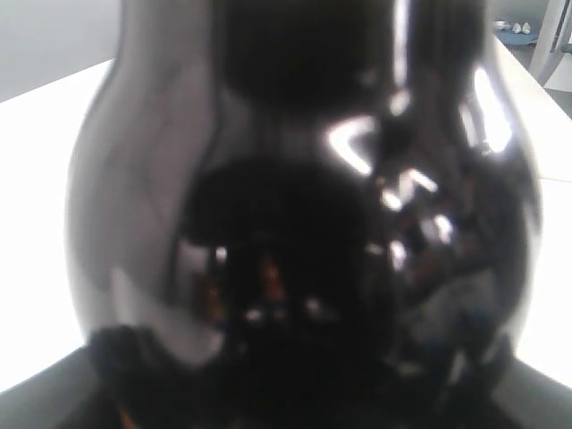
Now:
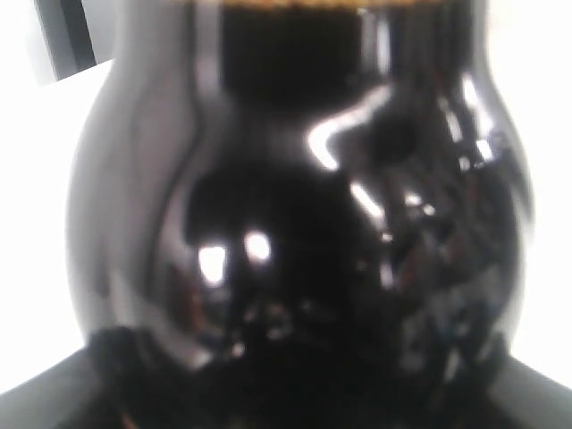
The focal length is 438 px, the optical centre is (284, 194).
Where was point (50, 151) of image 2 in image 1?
out of view
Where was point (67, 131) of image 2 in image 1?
out of view
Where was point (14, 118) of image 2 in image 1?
out of view
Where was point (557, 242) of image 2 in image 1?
out of view
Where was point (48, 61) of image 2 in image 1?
out of view
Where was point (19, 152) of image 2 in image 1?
out of view
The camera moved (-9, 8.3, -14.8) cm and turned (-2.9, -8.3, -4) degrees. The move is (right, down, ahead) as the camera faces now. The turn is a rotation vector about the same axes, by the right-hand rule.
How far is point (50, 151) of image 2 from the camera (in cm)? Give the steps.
Same point in image 1: out of view, so can't triangulate
Estimated depth ≈ 39.9 cm
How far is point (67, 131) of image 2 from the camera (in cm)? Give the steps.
Same point in image 1: out of view, so can't triangulate
Estimated depth ≈ 42.7 cm
